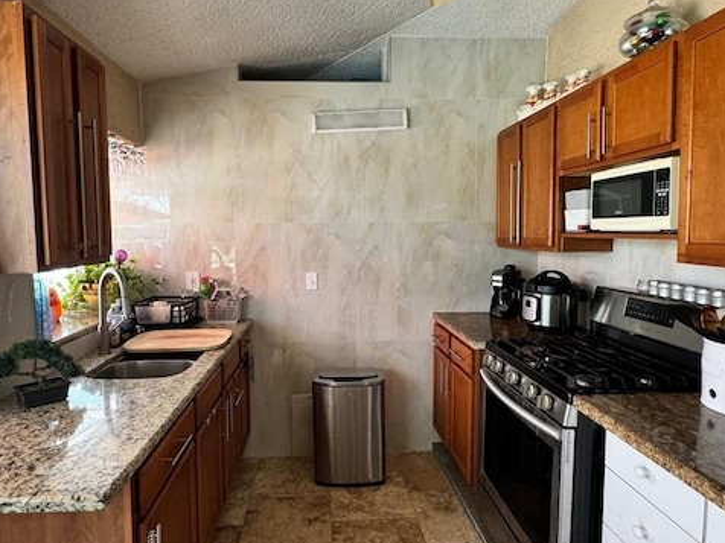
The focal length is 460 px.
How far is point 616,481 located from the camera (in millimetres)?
1442

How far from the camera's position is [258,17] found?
91.5 inches

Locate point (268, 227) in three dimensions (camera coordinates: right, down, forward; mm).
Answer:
(-625, -296, 3042)

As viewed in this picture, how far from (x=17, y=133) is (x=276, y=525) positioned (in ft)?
7.02

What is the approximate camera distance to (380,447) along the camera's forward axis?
2.85 meters

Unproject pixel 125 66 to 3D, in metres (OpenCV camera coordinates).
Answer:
(-1.36, -1.18, 2.58)

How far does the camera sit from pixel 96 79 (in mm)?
1740

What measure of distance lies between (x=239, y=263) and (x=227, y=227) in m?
0.25

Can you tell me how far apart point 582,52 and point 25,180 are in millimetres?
2813

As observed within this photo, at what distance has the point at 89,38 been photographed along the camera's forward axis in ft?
7.03

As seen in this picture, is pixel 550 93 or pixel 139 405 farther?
pixel 550 93

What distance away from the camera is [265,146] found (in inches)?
118

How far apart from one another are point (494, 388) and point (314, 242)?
148 centimetres

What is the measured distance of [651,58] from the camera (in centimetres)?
171

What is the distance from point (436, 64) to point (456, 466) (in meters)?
2.56

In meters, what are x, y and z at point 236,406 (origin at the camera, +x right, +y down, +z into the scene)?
(-0.72, 0.77, 2.63)

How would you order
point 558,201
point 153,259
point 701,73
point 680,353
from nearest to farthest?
1. point 701,73
2. point 680,353
3. point 558,201
4. point 153,259

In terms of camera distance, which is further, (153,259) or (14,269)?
(153,259)

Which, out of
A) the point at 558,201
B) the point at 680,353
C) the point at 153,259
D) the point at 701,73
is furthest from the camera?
the point at 153,259

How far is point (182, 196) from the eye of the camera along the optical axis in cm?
297

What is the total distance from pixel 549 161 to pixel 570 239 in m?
0.41

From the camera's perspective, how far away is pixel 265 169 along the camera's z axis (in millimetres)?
3009

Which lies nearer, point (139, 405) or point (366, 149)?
point (139, 405)
